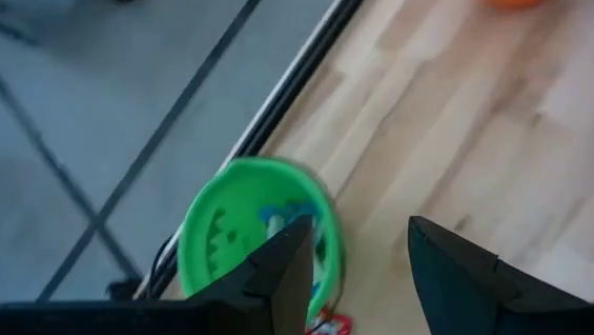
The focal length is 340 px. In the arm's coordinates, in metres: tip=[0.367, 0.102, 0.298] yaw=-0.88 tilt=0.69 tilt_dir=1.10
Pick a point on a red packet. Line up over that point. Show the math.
Red packet: pixel (333, 330)
Going straight down, the gripper lands at: (425, 256)
Error right in the picture: about -0.109 m
Error up in the picture: about -0.081 m
Picture right, in the arm's axes = (cos(yaw), sin(yaw)) = (cos(-0.88), sin(-0.88)) = (0.637, -0.771)
Picture up, in the arm's axes = (-sin(yaw), cos(yaw)) = (0.771, 0.637)
Move = error right * picture right + error up * picture up = -0.109 * (0.637, -0.771) + (-0.081) * (0.771, 0.637) = (-0.132, 0.032) m
New position = tip + move = (0.367, 0.102) + (-0.132, 0.032) = (0.235, 0.134) m
Distance to move = sqrt((-0.132)^2 + 0.032^2) = 0.136 m
Lined up before moving (within 0.02 m)? 0.136 >= 0.02, so no
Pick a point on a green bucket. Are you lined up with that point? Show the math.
Green bucket: pixel (259, 182)
Going straight down, the gripper lands at: (425, 256)
Error right in the picture: about -0.159 m
Error up in the picture: about 0.077 m
Picture right, in the arm's axes = (cos(yaw), sin(yaw)) = (cos(-0.88), sin(-0.88)) = (0.637, -0.771)
Picture up, in the arm's axes = (-sin(yaw), cos(yaw)) = (0.771, 0.637)
Move = error right * picture right + error up * picture up = -0.159 * (0.637, -0.771) + 0.077 * (0.771, 0.637) = (-0.042, 0.172) m
New position = tip + move = (0.367, 0.102) + (-0.042, 0.172) = (0.325, 0.274) m
Distance to move = sqrt((-0.042)^2 + 0.172^2) = 0.177 m
Lined up (within 0.02 m)? 0.177 >= 0.02, so no
